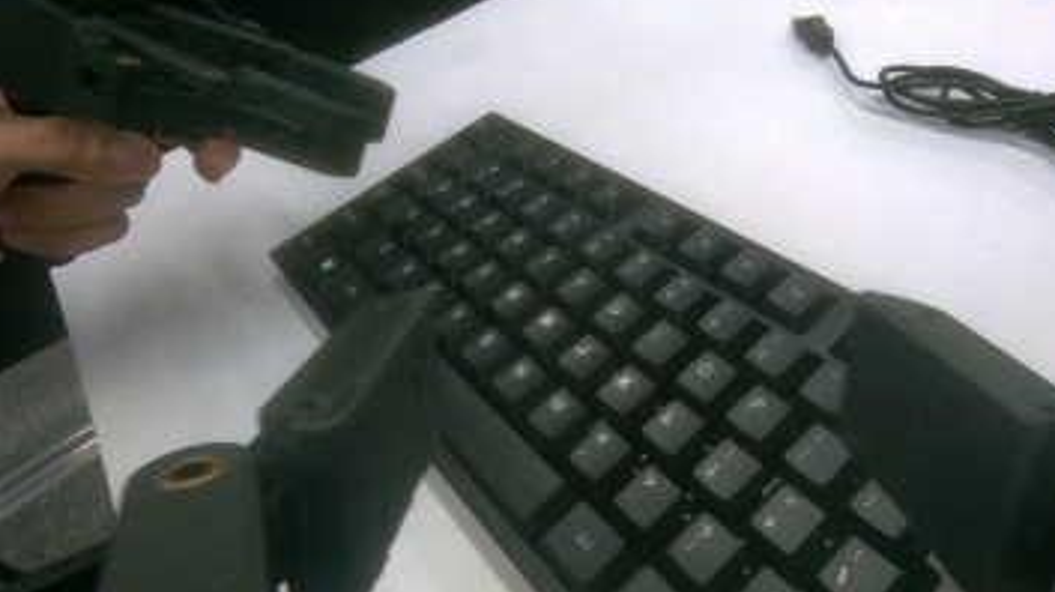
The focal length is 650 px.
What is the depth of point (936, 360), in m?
0.079
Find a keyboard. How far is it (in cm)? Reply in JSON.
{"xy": [650, 470], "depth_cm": 17.1}
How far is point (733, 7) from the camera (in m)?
0.405
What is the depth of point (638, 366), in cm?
19.9
